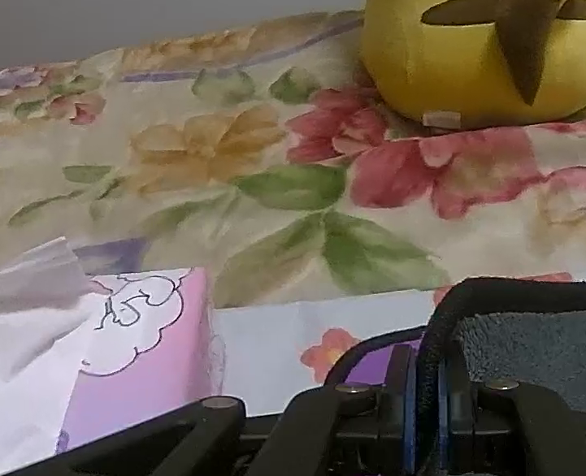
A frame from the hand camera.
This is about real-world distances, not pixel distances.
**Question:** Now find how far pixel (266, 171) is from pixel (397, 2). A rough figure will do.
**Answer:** roughly 18 centimetres

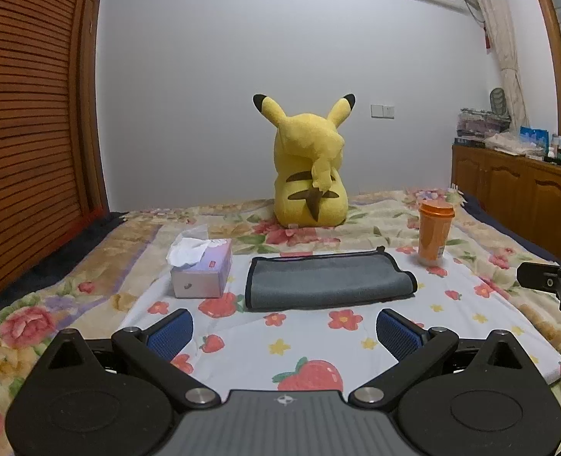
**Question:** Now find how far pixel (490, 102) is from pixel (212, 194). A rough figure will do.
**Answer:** roughly 231 centimetres

